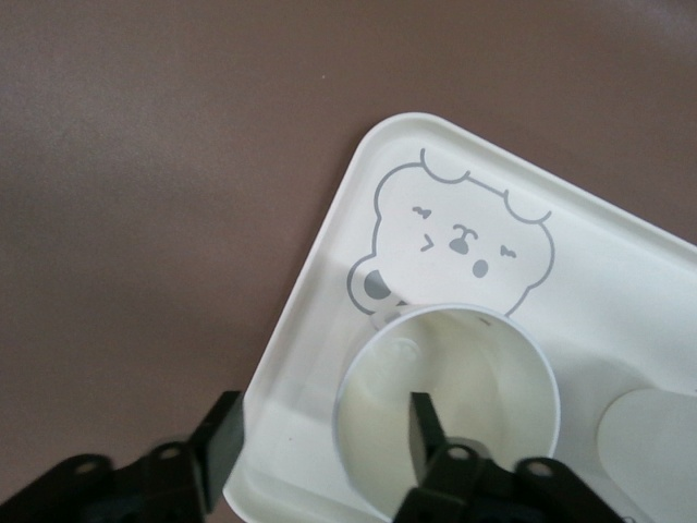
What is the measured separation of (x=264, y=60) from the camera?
21.5 cm

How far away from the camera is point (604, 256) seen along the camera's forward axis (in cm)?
22.8

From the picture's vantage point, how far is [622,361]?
9.05 inches

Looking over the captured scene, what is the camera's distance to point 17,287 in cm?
20.5

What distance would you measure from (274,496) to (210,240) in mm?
133

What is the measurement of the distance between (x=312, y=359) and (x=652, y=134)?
224mm

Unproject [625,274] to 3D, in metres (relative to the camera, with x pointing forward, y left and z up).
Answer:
(0.230, -0.150, -0.004)

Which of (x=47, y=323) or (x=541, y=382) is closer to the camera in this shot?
(x=541, y=382)

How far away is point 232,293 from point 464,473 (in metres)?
0.145

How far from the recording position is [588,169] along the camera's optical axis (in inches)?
9.06

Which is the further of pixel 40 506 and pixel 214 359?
pixel 214 359

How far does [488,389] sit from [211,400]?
0.135 m

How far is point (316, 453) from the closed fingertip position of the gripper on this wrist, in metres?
0.061

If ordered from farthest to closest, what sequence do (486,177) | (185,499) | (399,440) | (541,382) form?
(486,177) > (399,440) > (541,382) > (185,499)

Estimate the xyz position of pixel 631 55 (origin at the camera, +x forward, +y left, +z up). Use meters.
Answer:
(0.232, -0.154, 0.117)

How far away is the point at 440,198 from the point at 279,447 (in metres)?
0.151

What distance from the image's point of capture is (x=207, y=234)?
0.213m

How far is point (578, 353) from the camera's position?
0.228 m

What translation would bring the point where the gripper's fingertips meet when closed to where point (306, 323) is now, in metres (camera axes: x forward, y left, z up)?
(0.049, 0.013, 0.034)

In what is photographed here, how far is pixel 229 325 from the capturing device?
0.214m

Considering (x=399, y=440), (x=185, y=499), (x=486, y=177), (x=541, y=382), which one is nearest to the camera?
(x=185, y=499)

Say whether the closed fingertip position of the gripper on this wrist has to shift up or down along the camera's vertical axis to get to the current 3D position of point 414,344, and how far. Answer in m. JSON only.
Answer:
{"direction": "up", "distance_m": 0.022}

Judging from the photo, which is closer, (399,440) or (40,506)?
(40,506)

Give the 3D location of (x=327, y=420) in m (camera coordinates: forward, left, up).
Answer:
(0.215, 0.013, -0.079)

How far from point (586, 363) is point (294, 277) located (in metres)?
0.164

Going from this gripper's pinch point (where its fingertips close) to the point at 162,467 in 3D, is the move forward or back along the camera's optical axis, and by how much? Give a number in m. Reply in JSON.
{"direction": "back", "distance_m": 0.057}

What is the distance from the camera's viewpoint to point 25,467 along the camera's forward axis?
0.206 meters
